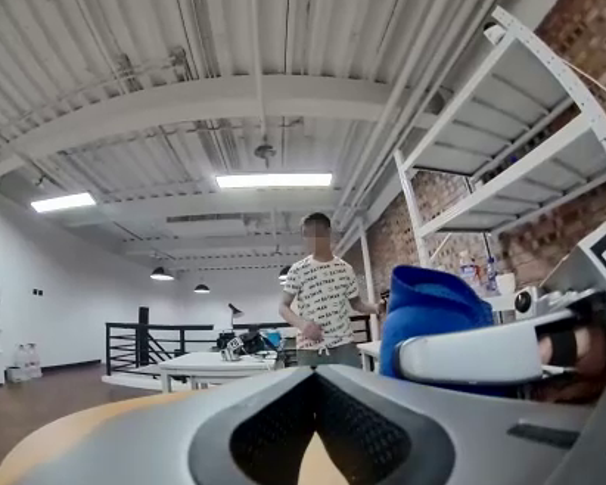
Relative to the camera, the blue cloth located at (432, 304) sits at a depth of 12 centimetres.
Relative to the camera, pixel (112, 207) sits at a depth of 287 centimetres.
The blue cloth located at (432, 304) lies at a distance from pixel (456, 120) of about 114 centimetres.
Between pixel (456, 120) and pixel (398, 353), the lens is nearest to pixel (398, 353).
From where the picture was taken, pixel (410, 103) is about 158 centimetres away.
